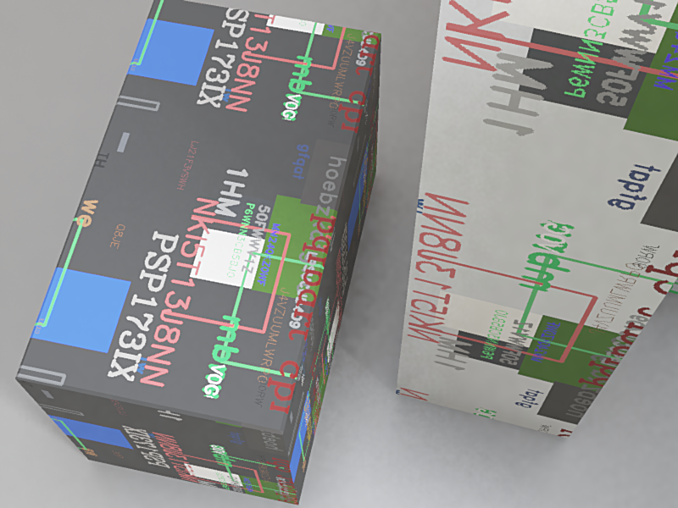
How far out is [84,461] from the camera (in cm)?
31.6

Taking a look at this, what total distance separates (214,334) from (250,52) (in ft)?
0.270

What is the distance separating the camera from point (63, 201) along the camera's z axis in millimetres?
354

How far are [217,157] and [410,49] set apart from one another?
5.19 inches

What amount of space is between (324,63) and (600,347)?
0.343 ft

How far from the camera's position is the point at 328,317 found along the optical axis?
29.2cm

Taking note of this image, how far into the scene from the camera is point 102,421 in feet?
0.873

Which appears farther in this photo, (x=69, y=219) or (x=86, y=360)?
(x=69, y=219)

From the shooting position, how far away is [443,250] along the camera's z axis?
0.226m

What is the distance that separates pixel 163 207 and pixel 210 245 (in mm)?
16

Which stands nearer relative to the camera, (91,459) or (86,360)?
(86,360)

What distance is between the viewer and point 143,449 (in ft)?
0.935

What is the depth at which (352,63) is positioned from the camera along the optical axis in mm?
283

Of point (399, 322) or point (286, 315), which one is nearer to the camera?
point (286, 315)

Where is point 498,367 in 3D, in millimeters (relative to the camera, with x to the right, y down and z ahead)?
(43, 30, 279)

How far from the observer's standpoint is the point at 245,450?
26.1cm

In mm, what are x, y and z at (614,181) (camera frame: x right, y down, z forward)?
(48, -13, 184)
